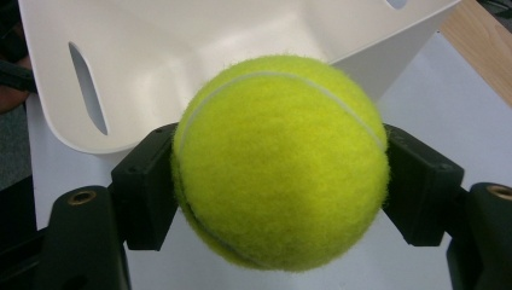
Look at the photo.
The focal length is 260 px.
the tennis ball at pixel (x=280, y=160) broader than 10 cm Nope
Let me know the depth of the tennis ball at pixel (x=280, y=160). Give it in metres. Roughly 0.068 m
